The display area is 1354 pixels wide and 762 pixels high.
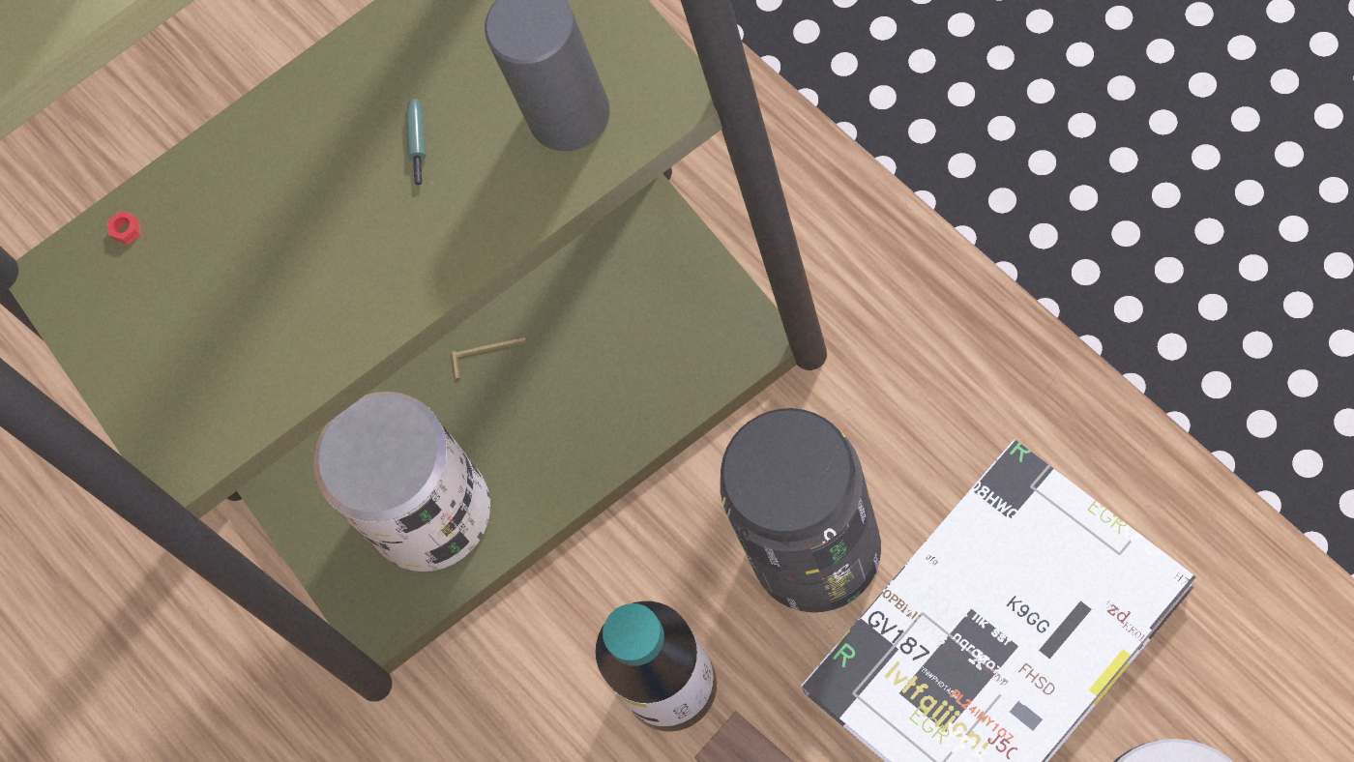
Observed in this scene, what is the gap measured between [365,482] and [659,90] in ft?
0.996

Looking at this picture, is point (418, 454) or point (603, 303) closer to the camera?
point (418, 454)

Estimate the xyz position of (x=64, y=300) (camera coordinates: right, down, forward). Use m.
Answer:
(-0.285, -0.038, 1.058)

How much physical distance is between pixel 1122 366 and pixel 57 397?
37.03 inches

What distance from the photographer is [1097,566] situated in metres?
1.251

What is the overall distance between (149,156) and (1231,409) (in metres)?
0.949

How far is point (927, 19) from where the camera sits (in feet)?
6.899

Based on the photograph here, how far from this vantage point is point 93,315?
105.3cm

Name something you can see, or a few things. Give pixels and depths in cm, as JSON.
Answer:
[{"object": "cylinder", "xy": [548, 71], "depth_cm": 97.2}, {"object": "nut", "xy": [118, 222], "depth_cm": 106.4}]

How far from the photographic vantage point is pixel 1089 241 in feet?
6.569

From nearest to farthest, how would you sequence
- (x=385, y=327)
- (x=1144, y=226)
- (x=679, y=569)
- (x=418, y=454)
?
1. (x=385, y=327)
2. (x=418, y=454)
3. (x=679, y=569)
4. (x=1144, y=226)

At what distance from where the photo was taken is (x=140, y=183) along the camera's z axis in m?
1.073

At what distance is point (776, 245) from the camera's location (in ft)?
3.840

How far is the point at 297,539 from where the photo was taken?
4.389ft

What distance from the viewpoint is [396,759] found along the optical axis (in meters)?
1.301

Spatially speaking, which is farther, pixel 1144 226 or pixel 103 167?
pixel 1144 226

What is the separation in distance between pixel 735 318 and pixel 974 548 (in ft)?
0.654

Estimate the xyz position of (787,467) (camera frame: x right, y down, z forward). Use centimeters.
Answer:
(5.7, 4.4, 116.2)
